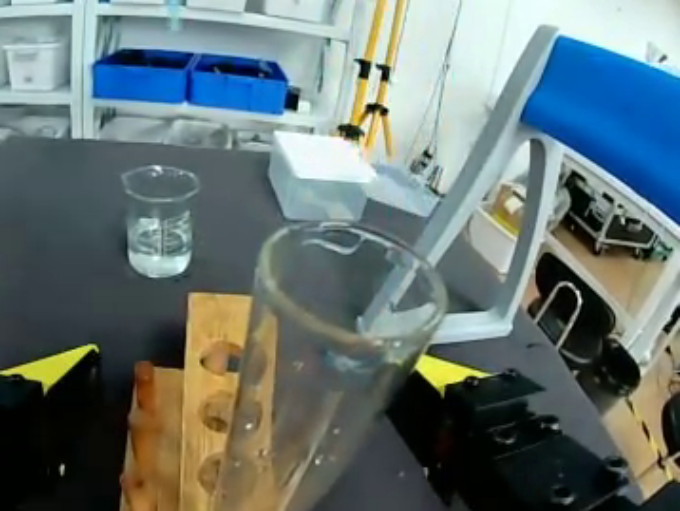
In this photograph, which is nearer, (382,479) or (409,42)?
(382,479)

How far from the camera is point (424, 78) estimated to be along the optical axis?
91.58 inches

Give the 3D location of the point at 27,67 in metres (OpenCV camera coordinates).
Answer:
(-1.345, -0.824, 1.220)

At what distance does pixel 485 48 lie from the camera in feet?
7.609

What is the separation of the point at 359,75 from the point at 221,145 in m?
0.814

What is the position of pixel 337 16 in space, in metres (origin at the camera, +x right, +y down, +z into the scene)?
(0.039, -1.205, 1.791)

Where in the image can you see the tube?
[325,320]

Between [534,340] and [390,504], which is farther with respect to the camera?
[534,340]

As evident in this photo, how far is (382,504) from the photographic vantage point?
0.704 ft

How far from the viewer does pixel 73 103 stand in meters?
1.375

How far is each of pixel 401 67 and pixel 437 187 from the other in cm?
92.2

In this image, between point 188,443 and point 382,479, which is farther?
point 382,479

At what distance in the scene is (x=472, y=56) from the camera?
2328 mm

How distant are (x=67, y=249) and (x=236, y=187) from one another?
0.793ft

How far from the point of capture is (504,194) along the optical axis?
6.965 feet

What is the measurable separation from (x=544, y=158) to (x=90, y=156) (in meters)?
0.559

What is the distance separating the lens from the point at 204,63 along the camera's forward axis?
1.804 m

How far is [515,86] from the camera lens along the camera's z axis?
23.5 cm
